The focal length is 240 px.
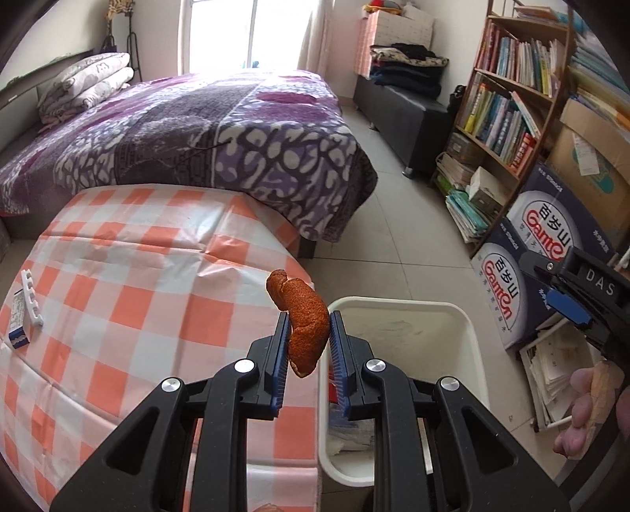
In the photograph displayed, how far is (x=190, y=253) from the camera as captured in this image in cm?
29.6

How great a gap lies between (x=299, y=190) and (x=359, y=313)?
9.96 inches

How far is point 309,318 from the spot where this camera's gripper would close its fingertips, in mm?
18

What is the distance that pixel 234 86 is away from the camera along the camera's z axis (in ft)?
2.301

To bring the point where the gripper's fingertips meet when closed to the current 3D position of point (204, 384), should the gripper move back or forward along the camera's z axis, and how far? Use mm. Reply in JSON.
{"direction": "back", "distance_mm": 60}

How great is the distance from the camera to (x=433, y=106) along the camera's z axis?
861 millimetres

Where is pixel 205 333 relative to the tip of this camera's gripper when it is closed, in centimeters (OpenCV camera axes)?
(-11.4, 4.5, 10.8)

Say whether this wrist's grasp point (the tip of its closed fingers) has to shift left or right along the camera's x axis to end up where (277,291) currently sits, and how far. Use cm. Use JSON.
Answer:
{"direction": "left", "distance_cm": 1.9}

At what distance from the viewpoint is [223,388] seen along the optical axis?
0.063m

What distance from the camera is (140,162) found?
1.292 feet

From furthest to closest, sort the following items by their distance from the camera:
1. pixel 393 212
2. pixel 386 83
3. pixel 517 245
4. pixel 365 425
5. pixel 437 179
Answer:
pixel 386 83 > pixel 437 179 > pixel 393 212 > pixel 517 245 > pixel 365 425

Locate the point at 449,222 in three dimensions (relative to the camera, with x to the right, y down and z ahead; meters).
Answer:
(0.600, -0.166, 0.916)

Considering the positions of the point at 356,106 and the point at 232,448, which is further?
the point at 356,106

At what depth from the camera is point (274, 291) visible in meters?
0.139

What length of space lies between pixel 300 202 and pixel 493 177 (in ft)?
2.619

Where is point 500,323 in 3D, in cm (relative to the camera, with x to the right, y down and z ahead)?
(60.7, 20.2, 58.0)

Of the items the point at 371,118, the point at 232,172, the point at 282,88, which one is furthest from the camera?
the point at 371,118

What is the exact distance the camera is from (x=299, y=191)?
0.439m

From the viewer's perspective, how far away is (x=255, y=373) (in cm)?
7.3

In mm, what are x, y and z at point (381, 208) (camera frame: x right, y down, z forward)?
(273, -201, 892)

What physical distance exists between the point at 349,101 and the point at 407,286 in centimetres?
209.8

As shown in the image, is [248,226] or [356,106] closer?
[248,226]

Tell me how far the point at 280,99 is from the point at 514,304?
90.6cm

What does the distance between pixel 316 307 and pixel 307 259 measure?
1.821 feet

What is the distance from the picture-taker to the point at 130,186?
1.295 ft

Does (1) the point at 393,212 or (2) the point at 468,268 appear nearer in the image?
(2) the point at 468,268

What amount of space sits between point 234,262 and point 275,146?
0.796 feet
